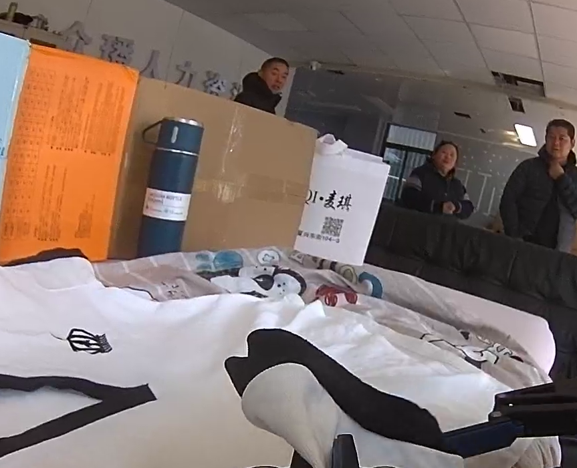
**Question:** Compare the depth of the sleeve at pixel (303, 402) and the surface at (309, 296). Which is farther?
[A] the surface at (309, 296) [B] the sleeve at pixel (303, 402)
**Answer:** [A]

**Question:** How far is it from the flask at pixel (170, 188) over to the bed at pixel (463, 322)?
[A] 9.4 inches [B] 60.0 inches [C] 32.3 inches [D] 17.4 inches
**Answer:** [D]

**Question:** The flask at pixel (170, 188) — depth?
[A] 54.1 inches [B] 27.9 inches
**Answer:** [B]

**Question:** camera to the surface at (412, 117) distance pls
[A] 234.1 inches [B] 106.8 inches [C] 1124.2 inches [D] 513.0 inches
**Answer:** [A]

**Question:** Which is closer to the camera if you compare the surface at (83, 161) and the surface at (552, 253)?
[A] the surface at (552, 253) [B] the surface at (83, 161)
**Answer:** [B]

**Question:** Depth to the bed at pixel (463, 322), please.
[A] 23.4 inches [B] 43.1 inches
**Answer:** [A]

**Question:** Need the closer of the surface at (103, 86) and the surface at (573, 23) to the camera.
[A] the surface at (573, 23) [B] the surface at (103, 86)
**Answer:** [B]

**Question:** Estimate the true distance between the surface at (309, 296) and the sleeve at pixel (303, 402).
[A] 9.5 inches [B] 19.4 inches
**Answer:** [B]

